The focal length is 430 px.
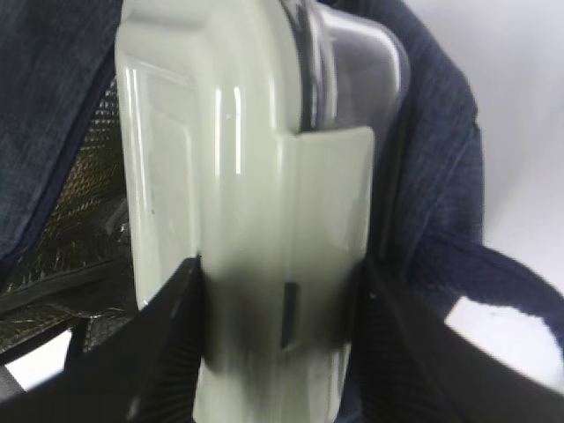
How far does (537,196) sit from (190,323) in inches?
8.18

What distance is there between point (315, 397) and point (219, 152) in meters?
0.070

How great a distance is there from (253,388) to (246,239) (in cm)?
4.0

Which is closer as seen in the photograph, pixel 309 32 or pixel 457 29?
pixel 309 32

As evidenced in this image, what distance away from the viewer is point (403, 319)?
0.278 ft

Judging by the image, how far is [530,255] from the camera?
0.751ft

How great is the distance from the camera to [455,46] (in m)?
0.258

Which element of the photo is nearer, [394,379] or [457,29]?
[394,379]

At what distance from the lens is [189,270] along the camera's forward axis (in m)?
0.105

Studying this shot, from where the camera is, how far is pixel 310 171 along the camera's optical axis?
0.294 ft

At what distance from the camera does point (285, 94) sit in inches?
3.39

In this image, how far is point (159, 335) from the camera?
0.080 metres

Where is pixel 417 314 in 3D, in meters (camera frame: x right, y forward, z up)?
(0.027, 0.087, -0.024)

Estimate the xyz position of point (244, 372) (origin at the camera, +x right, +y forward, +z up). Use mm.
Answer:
(-10, 107, -43)

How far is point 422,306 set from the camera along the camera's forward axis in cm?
9.1

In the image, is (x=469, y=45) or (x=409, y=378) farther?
(x=469, y=45)

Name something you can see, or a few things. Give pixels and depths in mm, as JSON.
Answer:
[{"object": "lunch box", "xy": [221, 176], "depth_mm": 95}]

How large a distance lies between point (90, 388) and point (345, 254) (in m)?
0.059
